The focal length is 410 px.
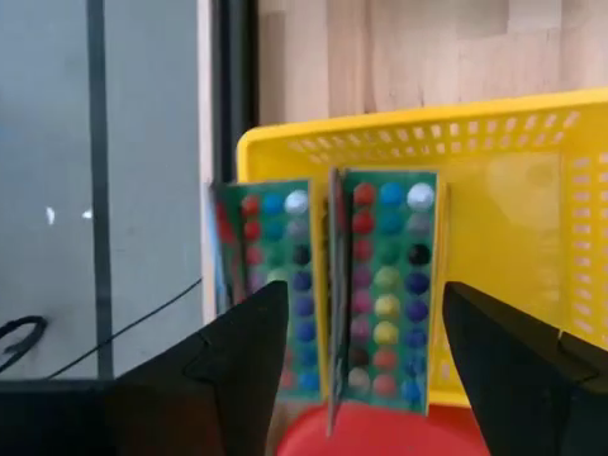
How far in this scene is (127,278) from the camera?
4.539 ft

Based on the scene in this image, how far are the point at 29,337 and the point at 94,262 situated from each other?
0.392m

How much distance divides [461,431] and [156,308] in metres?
1.301

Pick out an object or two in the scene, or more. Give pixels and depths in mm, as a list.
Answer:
- yellow basket (556, 190): 185 mm

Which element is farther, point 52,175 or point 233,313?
point 52,175

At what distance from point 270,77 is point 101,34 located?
4.639 ft

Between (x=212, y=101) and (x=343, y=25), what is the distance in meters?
0.084

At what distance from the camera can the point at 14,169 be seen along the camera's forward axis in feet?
5.168

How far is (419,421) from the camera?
0.181 meters

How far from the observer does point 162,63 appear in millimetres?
1291

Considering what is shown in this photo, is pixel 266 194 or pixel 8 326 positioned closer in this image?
pixel 266 194

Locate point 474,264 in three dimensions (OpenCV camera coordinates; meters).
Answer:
(0.086, 0.018, 0.200)

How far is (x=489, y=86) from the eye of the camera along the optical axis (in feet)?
0.640

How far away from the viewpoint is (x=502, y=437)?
75mm

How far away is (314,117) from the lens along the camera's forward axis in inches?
9.08

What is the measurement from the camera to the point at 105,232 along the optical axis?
1414mm

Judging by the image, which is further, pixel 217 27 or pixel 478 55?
pixel 217 27

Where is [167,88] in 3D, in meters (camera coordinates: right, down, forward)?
(-0.415, -0.429, 1.288)
